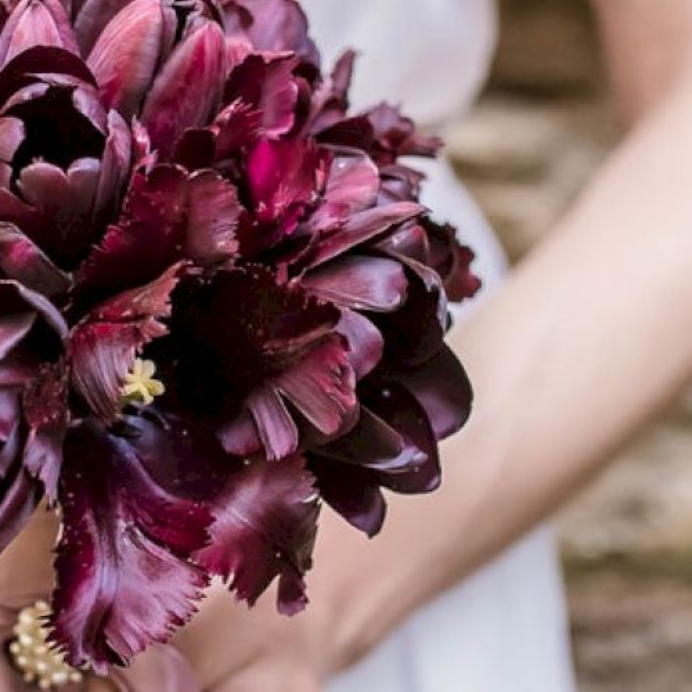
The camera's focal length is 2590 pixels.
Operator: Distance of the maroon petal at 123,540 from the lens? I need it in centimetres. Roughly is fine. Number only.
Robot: 63
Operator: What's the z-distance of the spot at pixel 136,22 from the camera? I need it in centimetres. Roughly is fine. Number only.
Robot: 64
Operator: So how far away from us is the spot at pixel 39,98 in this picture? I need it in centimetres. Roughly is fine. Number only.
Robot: 62
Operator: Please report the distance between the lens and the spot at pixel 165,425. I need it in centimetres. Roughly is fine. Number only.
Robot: 64
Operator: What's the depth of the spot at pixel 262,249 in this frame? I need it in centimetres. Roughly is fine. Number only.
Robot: 62
